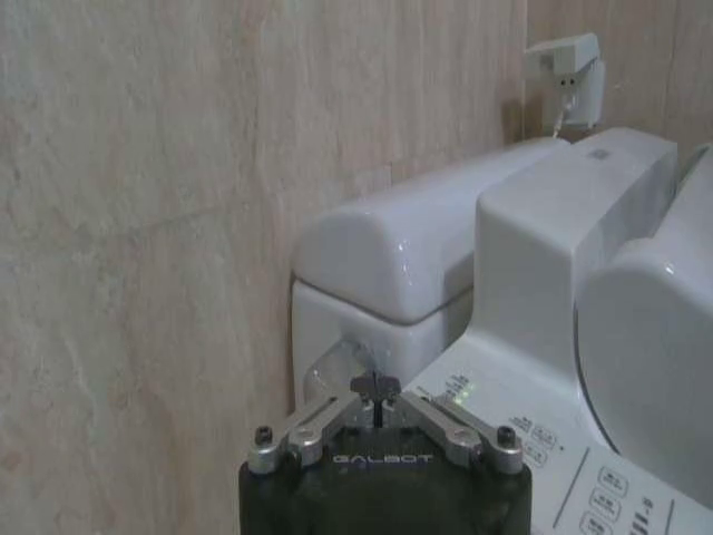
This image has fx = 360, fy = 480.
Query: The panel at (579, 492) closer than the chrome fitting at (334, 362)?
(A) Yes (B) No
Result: A
